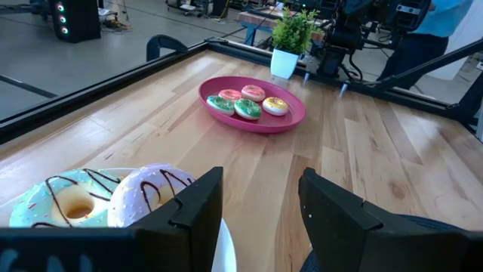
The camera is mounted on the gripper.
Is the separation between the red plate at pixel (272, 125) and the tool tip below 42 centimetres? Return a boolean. True
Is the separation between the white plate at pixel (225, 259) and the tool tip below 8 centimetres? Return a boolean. False
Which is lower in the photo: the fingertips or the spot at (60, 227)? The spot at (60, 227)
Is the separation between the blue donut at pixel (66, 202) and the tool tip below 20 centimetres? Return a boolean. True
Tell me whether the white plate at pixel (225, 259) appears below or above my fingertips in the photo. Below
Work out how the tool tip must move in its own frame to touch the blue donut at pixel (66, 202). 12.8 centimetres to the left / 3.9 centimetres down / 3.9 centimetres forward
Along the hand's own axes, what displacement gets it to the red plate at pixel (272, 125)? 3.9 centimetres to the right / 6.8 centimetres down / 30.8 centimetres forward
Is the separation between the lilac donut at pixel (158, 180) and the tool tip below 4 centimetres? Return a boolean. False
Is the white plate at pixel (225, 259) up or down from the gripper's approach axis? Down
